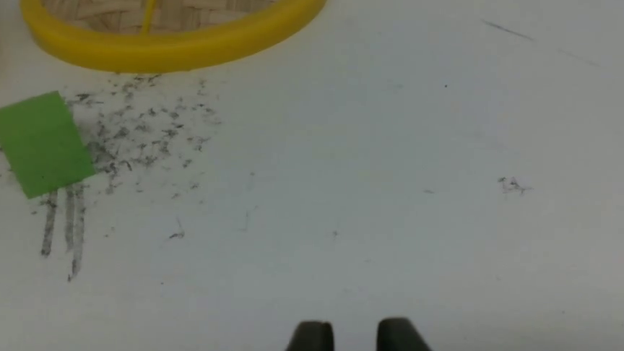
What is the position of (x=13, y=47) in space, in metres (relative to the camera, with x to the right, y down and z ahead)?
(-0.177, -0.076, 0.391)

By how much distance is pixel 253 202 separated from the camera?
0.934 feet

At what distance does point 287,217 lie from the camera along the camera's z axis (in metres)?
0.277

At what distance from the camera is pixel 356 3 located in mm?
409

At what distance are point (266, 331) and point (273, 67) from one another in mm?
171

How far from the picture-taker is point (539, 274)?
24.7cm

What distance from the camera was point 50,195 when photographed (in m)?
0.294

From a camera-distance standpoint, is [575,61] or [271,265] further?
[575,61]

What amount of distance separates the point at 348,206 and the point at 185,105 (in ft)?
0.370

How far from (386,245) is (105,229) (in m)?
0.119

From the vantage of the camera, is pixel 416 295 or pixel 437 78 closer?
pixel 416 295

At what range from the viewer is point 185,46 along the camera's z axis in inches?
13.94

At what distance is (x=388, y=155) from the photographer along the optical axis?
11.88 inches

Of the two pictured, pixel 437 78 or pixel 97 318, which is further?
pixel 437 78

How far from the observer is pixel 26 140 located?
0.286 m

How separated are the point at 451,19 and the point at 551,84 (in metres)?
0.081

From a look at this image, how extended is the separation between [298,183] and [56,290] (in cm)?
10.9

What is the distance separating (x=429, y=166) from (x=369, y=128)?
39mm

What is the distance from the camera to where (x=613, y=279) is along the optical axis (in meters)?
0.243

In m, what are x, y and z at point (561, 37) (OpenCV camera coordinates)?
(0.137, -0.076, 0.364)

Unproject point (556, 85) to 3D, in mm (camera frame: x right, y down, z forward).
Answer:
(123, -45, 332)
